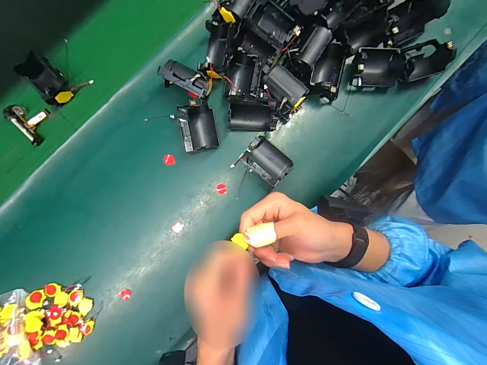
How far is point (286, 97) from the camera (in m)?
0.323
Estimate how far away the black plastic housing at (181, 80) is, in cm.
32.9
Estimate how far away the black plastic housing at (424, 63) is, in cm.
35.3
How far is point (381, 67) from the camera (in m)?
0.331
